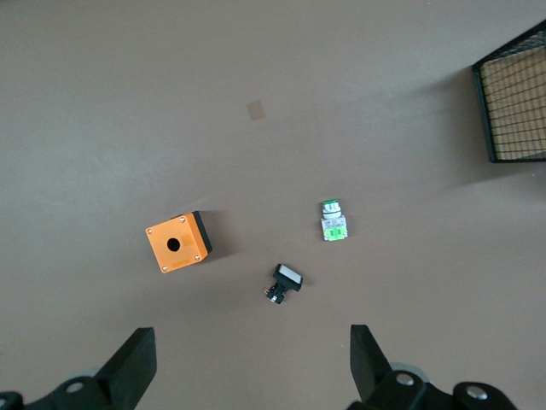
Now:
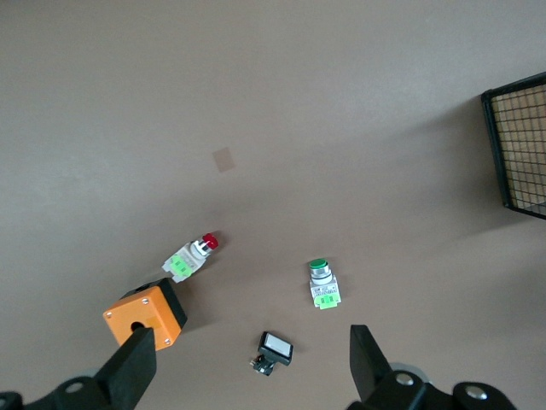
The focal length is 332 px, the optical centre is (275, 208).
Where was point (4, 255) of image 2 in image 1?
[62, 184]
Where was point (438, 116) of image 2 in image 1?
[436, 81]
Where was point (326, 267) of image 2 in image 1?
[336, 204]
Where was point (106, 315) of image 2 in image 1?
[147, 231]
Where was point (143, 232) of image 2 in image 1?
[182, 169]
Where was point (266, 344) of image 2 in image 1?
[280, 271]
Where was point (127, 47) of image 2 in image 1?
[185, 13]
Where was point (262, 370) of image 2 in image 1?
[274, 298]
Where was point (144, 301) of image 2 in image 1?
[181, 219]
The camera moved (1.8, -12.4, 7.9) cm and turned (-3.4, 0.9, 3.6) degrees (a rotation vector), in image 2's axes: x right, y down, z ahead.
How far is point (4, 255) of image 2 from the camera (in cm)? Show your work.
Match in image 1: (62, 184)
Lens distortion: small
Without the rotation = (62, 184) rotated by (3.4, -0.9, -3.6) degrees = (52, 178)
Shift in y = 178 - 255 = -77 px
Pixels from centre = 178 - 208 = -30 px
Depth = (focal length * move down - pixels from centre * move ahead) / shift = (332 * (-12.4) - (-30) * 7.9) / (-77) = (-4116.8 - (-237)) / (-77) = -3879.8 / (-77) = 50.4 cm
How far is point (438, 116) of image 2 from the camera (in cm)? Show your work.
Match in image 1: (436, 81)
Lens distortion: small
Without the rotation = (436, 81) rotated by (3.4, -0.9, -3.6) degrees = (425, 49)
Shift in y = 49 - 116 = -67 px
Pixels from centre = 49 - 208 = -159 px
Depth = (focal length * move down - pixels from centre * move ahead) / shift = (332 * (-12.4) - (-159) * 7.9) / (-67) = (-4116.8 - (-1256.1)) / (-67) = -2860.7 / (-67) = 42.7 cm
